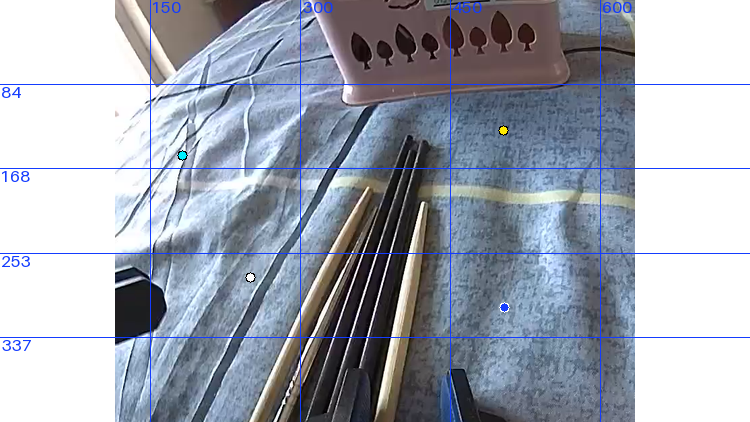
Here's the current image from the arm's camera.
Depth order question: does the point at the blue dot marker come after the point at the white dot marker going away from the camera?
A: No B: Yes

A: No

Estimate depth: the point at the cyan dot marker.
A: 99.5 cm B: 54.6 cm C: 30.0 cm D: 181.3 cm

C: 30.0 cm

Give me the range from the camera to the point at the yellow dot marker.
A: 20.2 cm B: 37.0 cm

A: 20.2 cm

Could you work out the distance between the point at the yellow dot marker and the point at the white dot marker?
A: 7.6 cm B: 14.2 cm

B: 14.2 cm

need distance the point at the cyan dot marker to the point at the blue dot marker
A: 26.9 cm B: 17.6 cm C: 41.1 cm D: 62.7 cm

A: 26.9 cm

